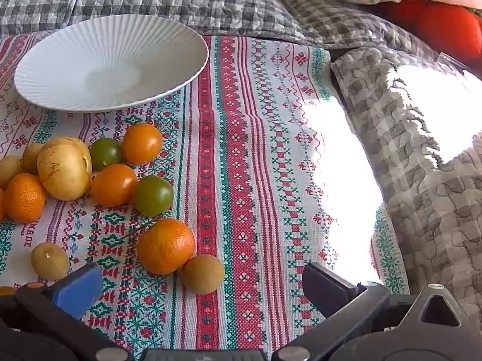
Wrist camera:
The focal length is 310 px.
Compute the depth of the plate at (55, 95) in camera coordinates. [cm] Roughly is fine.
roughly 27 cm

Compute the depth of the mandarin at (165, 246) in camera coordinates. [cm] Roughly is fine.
roughly 18 cm

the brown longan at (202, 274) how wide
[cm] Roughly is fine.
roughly 3 cm

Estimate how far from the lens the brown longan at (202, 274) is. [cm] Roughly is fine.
roughly 18 cm

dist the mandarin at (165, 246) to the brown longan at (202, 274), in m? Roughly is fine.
roughly 0.03 m

